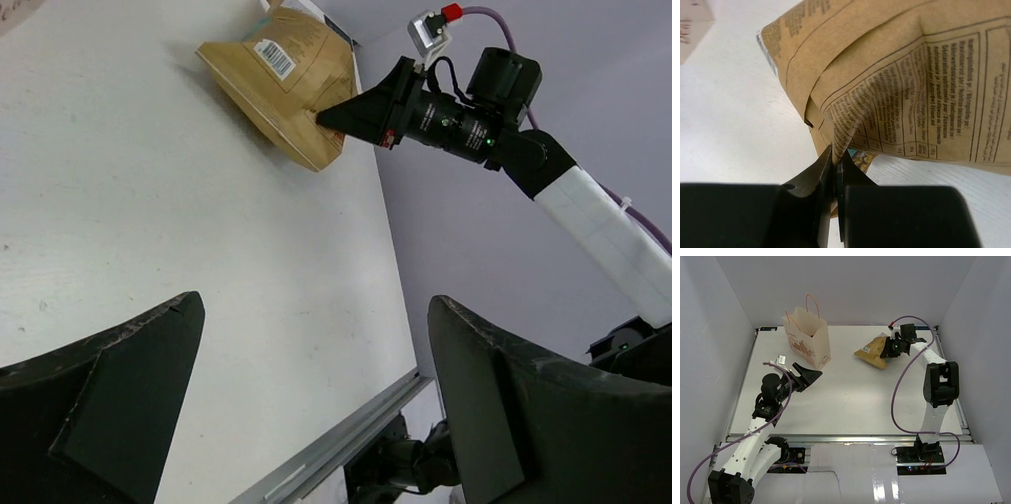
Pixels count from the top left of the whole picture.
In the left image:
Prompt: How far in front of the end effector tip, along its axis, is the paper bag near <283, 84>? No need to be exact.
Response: about 35 cm

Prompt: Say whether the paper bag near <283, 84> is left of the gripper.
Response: yes

